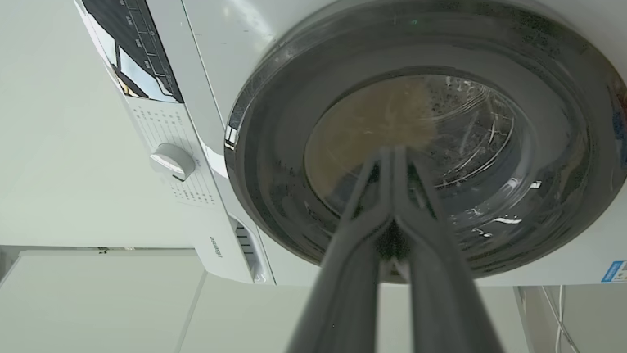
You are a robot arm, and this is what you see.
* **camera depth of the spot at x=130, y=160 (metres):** 1.45
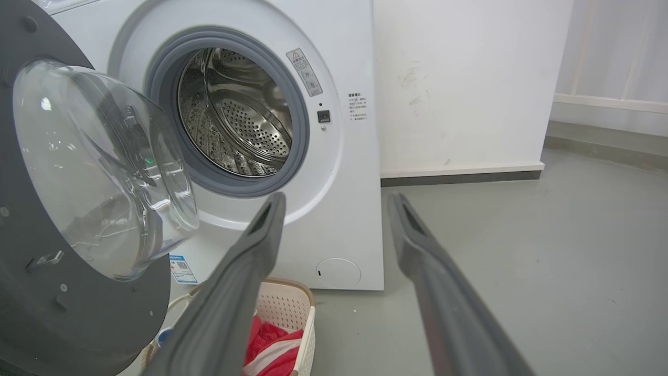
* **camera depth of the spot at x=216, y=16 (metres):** 0.42
